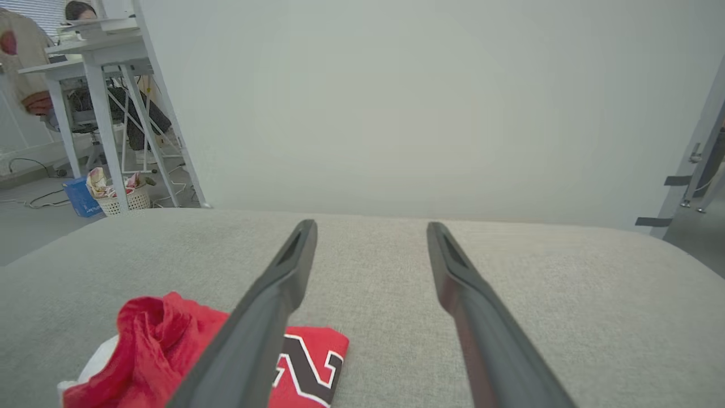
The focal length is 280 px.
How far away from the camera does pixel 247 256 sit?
0.391 meters

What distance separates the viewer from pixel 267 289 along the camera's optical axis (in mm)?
76

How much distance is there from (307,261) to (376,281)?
0.249 meters

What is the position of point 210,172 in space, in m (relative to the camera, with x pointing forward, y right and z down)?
(0.848, -0.459, -0.092)

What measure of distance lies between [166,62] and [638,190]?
113.7cm

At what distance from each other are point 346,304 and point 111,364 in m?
0.198

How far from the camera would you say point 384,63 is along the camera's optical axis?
566 mm

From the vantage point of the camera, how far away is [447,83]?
1.802ft

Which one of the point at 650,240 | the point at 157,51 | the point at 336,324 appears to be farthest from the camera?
the point at 157,51

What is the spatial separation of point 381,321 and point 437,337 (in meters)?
0.055

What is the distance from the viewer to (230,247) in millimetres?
416

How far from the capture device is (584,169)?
54.6cm

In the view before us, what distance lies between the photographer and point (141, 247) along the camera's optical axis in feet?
1.439

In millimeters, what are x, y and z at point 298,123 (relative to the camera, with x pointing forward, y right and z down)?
(685, -153, -194)

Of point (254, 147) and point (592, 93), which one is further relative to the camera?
point (254, 147)

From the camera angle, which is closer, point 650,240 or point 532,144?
point 650,240

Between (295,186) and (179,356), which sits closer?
(179,356)

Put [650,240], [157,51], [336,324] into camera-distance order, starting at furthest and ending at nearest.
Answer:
1. [157,51]
2. [650,240]
3. [336,324]

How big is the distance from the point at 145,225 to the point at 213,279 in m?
0.288

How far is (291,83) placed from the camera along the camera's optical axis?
644mm

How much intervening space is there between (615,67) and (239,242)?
0.696m

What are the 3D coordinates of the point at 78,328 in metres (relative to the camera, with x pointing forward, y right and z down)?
(0.296, -0.317, 0.141)

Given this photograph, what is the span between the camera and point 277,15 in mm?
584
